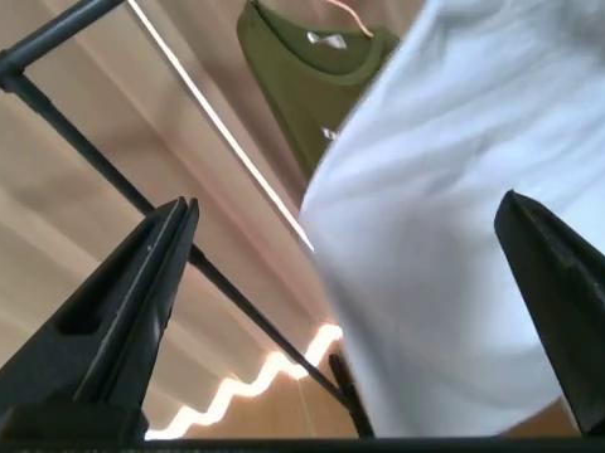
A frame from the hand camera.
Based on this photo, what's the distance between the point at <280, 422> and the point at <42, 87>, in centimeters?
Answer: Somewhere around 107cm.
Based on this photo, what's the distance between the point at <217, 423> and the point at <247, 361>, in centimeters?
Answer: Somewhere around 27cm.
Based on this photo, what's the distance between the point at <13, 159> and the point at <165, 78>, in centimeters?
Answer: Somewhere around 31cm.
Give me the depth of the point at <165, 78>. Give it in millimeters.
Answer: The point at <165, 78> sits about 705mm away.
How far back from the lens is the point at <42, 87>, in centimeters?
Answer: Looks like 68cm.
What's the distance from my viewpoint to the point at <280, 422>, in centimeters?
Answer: 125cm from the camera.
